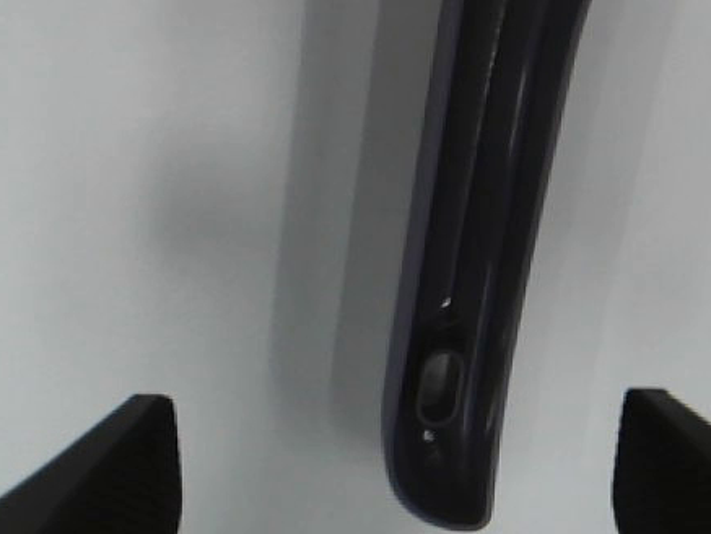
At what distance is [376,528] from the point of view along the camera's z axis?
8.94 inches

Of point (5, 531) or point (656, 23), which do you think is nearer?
point (5, 531)

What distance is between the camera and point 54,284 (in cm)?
19.8

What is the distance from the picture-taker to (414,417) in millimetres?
208

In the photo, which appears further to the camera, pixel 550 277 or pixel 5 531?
pixel 550 277

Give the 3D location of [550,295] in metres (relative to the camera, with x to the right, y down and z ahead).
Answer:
(0.052, 0.008, 0.213)

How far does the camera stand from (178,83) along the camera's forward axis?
18.7 centimetres

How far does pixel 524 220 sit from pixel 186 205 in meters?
0.084

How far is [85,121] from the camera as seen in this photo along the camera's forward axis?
7.37 inches

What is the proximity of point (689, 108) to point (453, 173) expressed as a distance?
64 mm

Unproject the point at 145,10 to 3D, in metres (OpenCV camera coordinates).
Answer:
(-0.047, -0.057, 0.181)

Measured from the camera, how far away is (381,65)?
190 millimetres

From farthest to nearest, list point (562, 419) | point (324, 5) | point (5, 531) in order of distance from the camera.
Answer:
1. point (562, 419)
2. point (324, 5)
3. point (5, 531)

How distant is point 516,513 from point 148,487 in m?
0.149

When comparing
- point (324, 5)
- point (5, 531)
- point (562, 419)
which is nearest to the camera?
point (5, 531)

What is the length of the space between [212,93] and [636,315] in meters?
0.126

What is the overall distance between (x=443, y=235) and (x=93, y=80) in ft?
0.293

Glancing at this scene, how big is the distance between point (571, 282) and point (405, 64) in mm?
73

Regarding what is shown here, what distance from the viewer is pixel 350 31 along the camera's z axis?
0.187 metres

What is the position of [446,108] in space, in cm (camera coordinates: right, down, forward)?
(2.2, -3.8, 19.0)

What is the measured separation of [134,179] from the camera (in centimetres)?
19.2

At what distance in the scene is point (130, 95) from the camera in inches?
7.34
